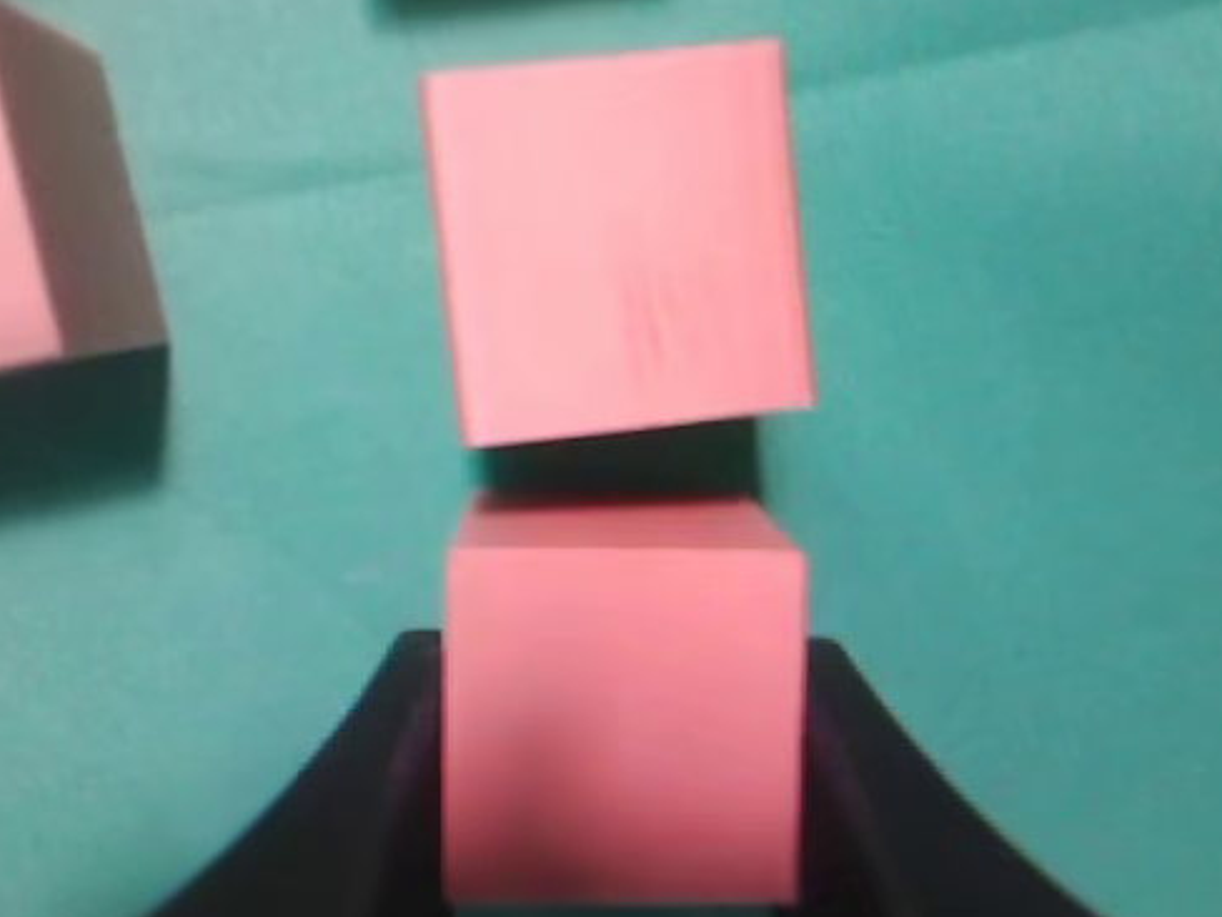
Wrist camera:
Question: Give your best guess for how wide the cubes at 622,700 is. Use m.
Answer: Roughly 0.029 m.

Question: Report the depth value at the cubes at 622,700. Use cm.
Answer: 10.0 cm or so.

